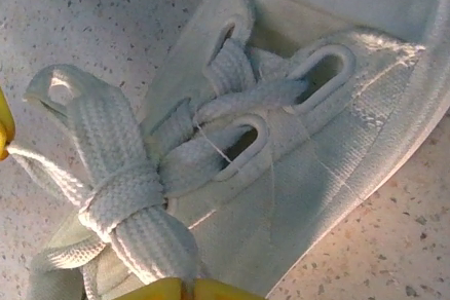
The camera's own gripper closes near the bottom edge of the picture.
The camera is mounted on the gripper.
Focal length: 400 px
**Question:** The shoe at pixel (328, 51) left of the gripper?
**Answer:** No.

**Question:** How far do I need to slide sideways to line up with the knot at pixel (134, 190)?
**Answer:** 1.5 centimetres to the left or so.

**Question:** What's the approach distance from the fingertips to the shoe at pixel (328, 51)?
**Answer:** 4.7 centimetres along the approach axis.

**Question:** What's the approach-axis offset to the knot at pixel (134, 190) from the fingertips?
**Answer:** Looks like 2.6 centimetres.

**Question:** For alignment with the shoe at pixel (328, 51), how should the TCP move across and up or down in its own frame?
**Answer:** It's 4.0 centimetres to the right and 4.6 centimetres up.

